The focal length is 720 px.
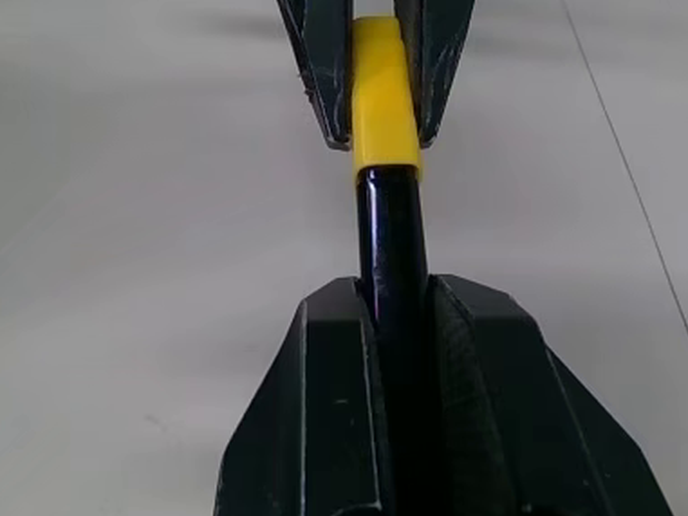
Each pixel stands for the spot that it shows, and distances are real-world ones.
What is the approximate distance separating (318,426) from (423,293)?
3.3 cm

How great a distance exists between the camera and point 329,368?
7.0cm

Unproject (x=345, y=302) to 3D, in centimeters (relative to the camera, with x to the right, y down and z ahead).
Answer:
(0.0, 0.5, 8.6)

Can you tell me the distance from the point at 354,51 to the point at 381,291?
4.4 cm

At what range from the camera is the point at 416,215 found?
3.82 inches

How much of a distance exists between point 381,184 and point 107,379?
129 millimetres

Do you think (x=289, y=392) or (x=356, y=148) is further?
(x=356, y=148)

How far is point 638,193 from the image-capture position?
0.302 meters

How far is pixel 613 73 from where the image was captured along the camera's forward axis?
1.112 feet

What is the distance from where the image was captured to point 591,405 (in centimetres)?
6.8

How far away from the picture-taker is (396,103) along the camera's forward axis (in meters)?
0.107

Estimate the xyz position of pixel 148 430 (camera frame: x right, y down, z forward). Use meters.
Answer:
(-0.054, 0.048, 0.193)

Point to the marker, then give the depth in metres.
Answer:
[389, 224], 0.095 metres

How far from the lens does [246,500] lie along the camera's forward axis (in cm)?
6.1

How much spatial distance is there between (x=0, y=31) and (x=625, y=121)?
0.852ft

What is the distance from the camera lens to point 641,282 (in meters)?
0.278
